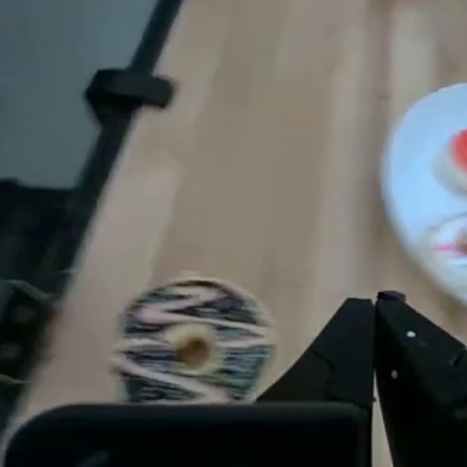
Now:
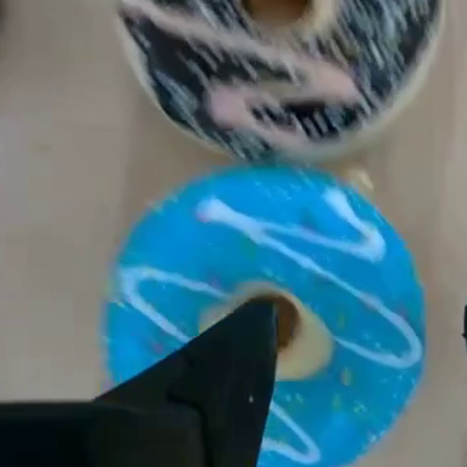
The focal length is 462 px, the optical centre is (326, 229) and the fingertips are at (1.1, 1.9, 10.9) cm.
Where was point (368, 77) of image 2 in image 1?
[233, 392]
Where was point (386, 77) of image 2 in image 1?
[244, 390]
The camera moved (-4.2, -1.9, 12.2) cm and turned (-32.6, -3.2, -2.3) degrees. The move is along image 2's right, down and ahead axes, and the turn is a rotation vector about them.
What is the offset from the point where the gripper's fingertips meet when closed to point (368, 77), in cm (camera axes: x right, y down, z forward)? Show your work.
Match in image 1: (233, 392)
Lens distortion: small
Corrected for the turn = (233, 392) rotated by (32.6, 3.2, 2.3) degrees = (262, 117)
Shift in x = 262 - 368 = -106 px
Pixels from centre = 262 - 326 = -64 px
Depth = (focal length × move right - pixels from centre × move ahead) / shift = (462 × (-4.2) - (-64) × 12.2) / (-106) = (-1940.4 - (-780.8)) / (-106) = -1159.6 / (-106) = 10.9 cm
Right of the camera = (x - centre x) × depth / focal length = (368 - 326) × 10.9 / 462 = 1.0 cm
Down from the camera = (y - centre y) × depth / focal length = (77 - 229) × 10.9 / 462 = -3.6 cm
From the fingertips = (right, down, depth) - fingertips = (1.0, -3.6, 10.9) - (1.1, 1.9, 10.9) = (-0.1, -5.5, 0.0) cm
Between the fingers? no
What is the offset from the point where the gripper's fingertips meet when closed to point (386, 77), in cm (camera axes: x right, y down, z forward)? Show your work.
Match in image 1: (244, 390)
Lens distortion: small
Corrected for the turn = (244, 390) rotated by (32.6, 3.2, 2.3) degrees = (272, 116)
Shift in x = 272 - 386 = -114 px
Pixels from centre = 272 - 326 = -54 px
Depth = (focal length × move right - pixels from centre × move ahead) / shift = (462 × (-4.2) - (-54) × 12.2) / (-114) = (-1940.4 - (-658.8)) / (-114) = -1281.6 / (-114) = 11.2 cm
Right of the camera = (x - centre x) × depth / focal length = (386 - 326) × 11.2 / 462 = 1.5 cm
Down from the camera = (y - centre y) × depth / focal length = (77 - 229) × 11.2 / 462 = -3.7 cm
From the fingertips = (right, down, depth) - fingertips = (1.5, -3.7, 11.2) - (1.1, 1.9, 10.9) = (0.4, -5.6, 0.3) cm
Between the fingers? no
